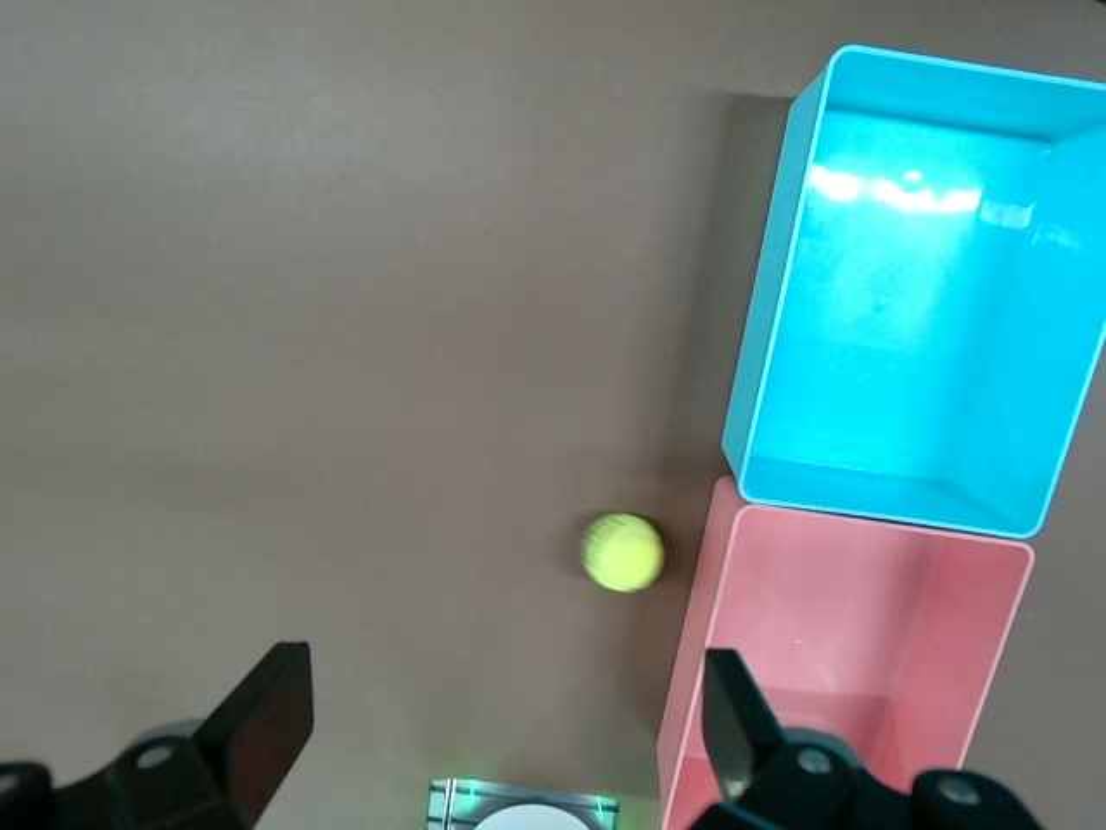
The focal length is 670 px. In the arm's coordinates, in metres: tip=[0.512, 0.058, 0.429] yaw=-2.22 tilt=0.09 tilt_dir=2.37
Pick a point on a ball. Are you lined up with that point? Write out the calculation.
Ball: pixel (619, 552)
Spot straight below the gripper: (545, 383)
Offset right in the image ~ 0.064 m
Offset up in the image ~ -0.145 m
Image right, in the arm's axes = (cos(yaw), sin(yaw)) = (cos(-2.22), sin(-2.22)) = (-0.605, -0.797)
Image up, in the arm's axes = (-sin(yaw), cos(yaw)) = (0.797, -0.605)
Move = offset right * image right + offset up * image up = 0.064 * (-0.605, -0.797) + (-0.145) * (0.797, -0.605) = (-0.154, 0.037) m
Goal = tip + move = (0.512, 0.058) + (-0.154, 0.037) = (0.358, 0.095) m
Length of the move = sqrt((-0.154)**2 + 0.037**2) = 0.158 m
Lined up (within 0.02 m)? 0.158 >= 0.02, so no
